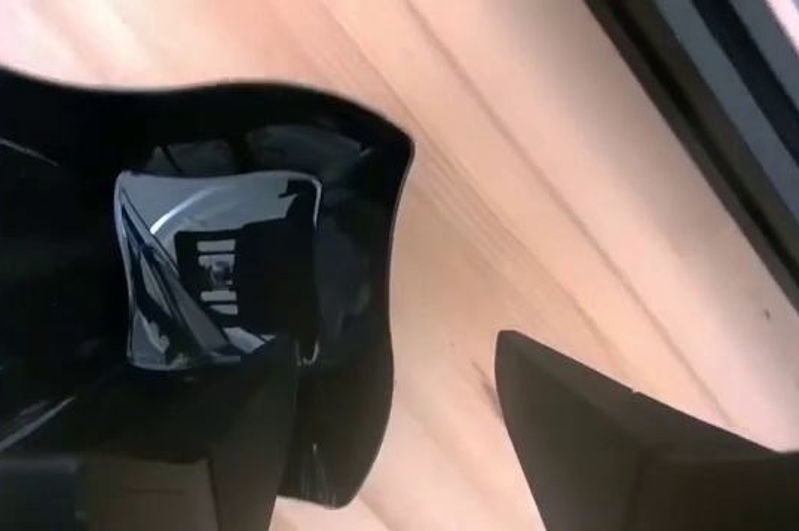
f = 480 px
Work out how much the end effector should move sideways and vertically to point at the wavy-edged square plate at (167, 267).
Move 6cm left and 1cm up to align with the wavy-edged square plate at (167, 267).

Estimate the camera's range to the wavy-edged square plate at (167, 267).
That's 13cm.

